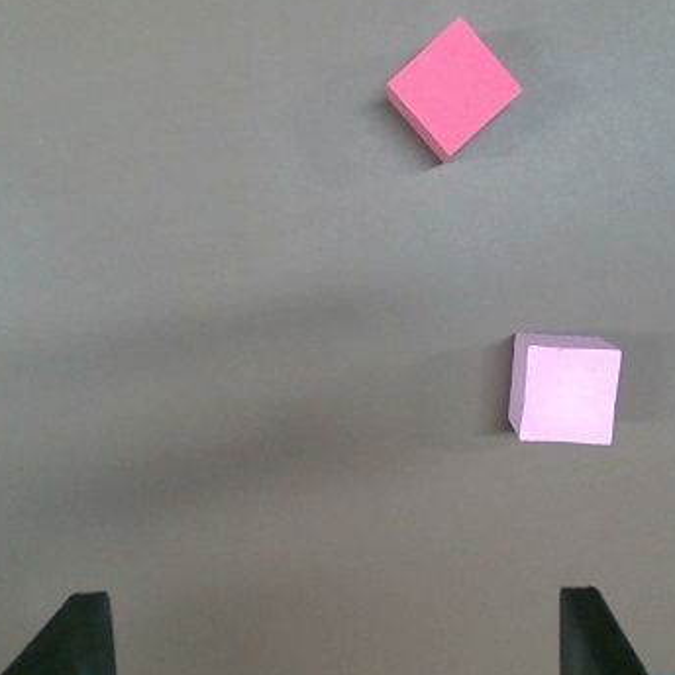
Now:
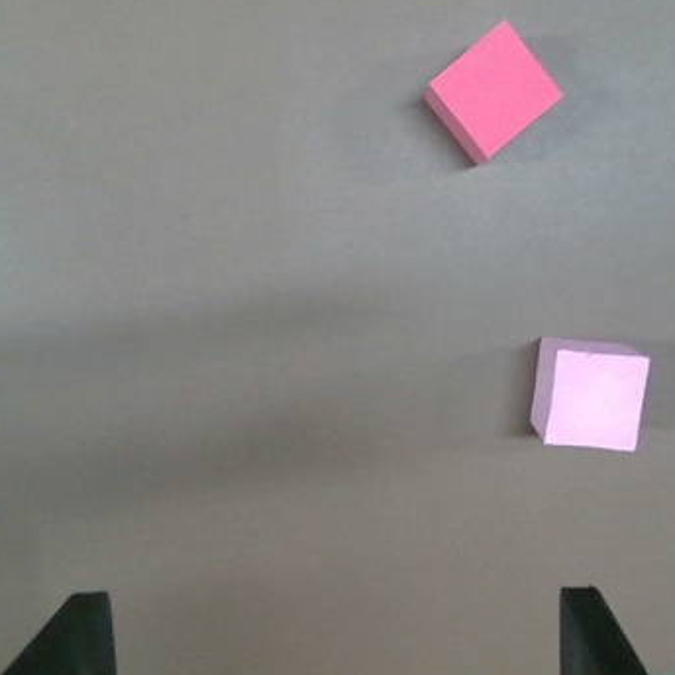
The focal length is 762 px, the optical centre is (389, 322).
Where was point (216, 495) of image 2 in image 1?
[198, 503]
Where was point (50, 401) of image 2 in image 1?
[28, 415]
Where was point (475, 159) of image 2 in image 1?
[441, 157]
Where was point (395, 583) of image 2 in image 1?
[380, 584]
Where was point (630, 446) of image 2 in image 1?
[606, 440]
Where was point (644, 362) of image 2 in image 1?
[616, 354]
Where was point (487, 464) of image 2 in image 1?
[467, 462]
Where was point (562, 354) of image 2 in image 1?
[532, 350]
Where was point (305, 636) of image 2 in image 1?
[292, 640]
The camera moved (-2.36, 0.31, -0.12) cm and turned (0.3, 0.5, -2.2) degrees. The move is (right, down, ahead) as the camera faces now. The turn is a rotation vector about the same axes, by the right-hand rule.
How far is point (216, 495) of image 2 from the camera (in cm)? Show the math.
Match in image 1: (198, 503)
Lens distortion: small
With the camera's turn undone = (198, 503) rotated by (-0.3, -0.5, 2.2) degrees = (184, 500)
Shift in x = 184 − 216 = -32 px
Pixels from centre = 184 − 389 = -205 px
Depth = (focal length × move right − pixels from centre × move ahead) / shift = (762 × (-2.36) − (-205) × (-0.12)) / (-32) = (-1798.32 − 24.6) / (-32) = -1822.92 / (-32) = 57.0 cm
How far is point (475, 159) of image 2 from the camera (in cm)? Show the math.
Match in image 1: (441, 157)
Lens distortion: small
With the camera's turn undone = (441, 157) rotated by (-0.3, -0.5, 2.2) degrees = (440, 163)
Shift in x = 440 − 475 = -35 px
Pixels from centre = 440 − 389 = 51 px
Depth = (focal length × move right − pixels from centre × move ahead) / shift = (762 × (-2.36) − 51 × (-0.12)) / (-35) = (-1798.32 − (-6.12)) / (-35) = -1792.2 / (-35) = 51.2 cm
